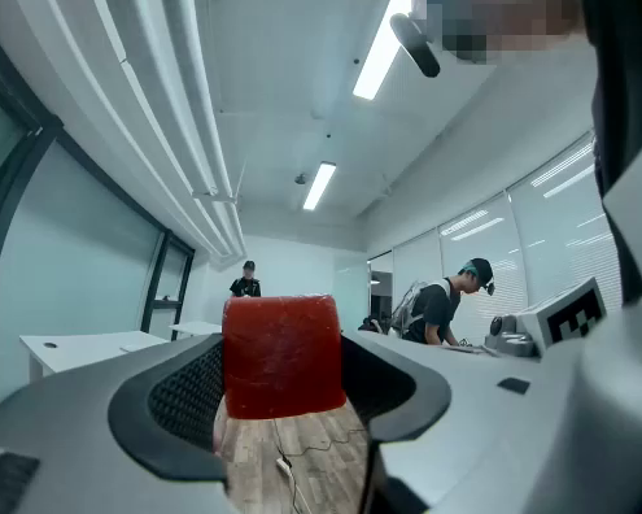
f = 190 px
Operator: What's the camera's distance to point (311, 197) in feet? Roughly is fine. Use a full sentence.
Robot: Looking through the camera, point (311, 197) is about 10 ft away.
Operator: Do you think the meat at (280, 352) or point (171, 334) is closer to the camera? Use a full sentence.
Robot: Of the meat at (280, 352) and point (171, 334), the lower depth value goes to the meat at (280, 352).
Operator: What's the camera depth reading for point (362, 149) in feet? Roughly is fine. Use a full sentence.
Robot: From where the picture was taken, point (362, 149) is about 9 ft away.
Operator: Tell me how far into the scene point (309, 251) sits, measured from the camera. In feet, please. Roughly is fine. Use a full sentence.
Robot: Along the camera's viewing axis, point (309, 251) is 14 ft out.
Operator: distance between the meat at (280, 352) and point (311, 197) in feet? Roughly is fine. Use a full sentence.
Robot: The vector from the meat at (280, 352) to point (311, 197) has a length of 10 ft.
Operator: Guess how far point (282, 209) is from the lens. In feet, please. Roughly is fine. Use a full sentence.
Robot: The camera's distance to point (282, 209) comes out to 14 ft.
